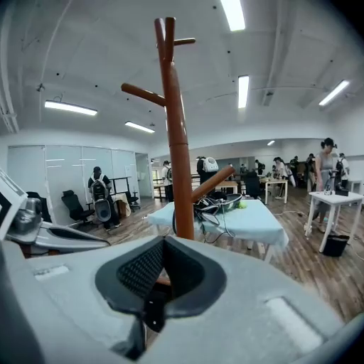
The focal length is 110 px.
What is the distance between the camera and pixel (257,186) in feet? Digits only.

10.6

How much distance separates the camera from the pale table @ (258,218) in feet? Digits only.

2.7

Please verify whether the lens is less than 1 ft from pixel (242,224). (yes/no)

No

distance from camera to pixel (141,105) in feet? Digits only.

9.5

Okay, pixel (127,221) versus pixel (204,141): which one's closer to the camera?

pixel (127,221)

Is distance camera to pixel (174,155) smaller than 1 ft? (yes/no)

Yes

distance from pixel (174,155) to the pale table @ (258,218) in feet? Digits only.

3.3

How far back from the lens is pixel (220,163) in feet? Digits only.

16.7

